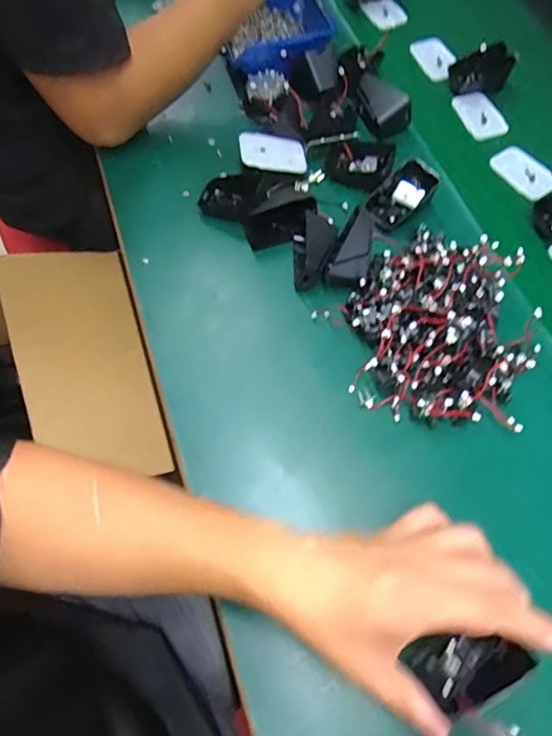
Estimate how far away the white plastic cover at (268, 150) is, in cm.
55.9
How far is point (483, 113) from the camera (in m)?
0.62
